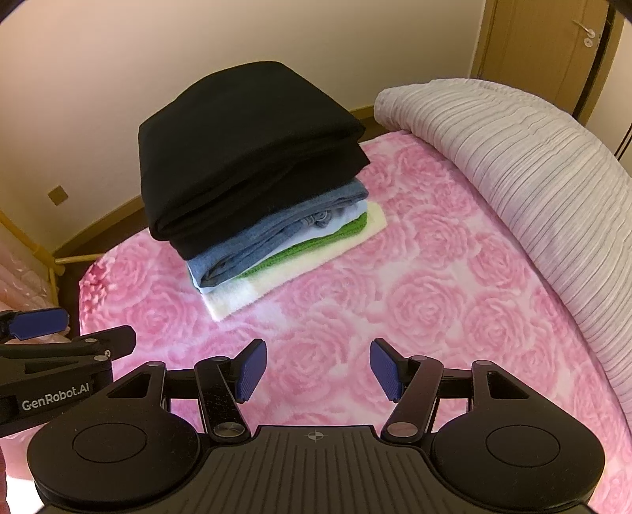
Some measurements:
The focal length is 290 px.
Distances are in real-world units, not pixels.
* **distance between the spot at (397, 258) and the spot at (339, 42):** 123 cm
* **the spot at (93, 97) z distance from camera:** 74 cm
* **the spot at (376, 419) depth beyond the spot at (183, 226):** 11 cm
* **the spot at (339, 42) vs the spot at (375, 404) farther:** the spot at (339, 42)
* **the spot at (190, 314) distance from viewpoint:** 44 cm
